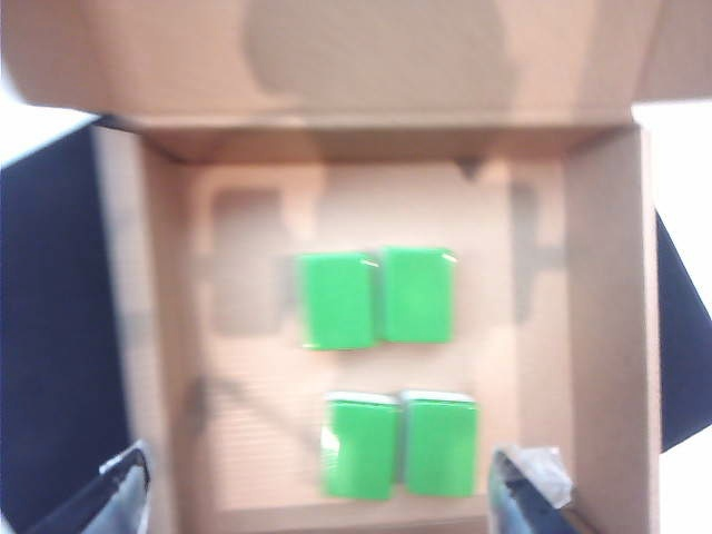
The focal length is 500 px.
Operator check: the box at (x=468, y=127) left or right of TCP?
Right.
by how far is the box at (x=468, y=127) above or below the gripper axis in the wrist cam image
3.2 centimeters up.
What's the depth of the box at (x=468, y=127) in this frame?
19.8 centimeters.
